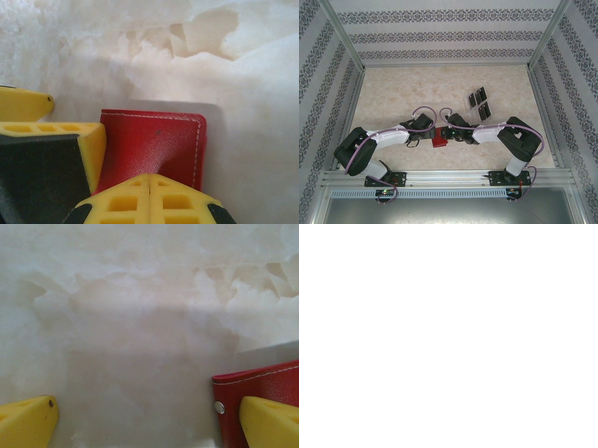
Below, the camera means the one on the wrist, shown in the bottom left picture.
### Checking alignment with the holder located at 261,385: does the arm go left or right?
right

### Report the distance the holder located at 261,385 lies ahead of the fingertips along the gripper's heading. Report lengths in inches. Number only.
0.2

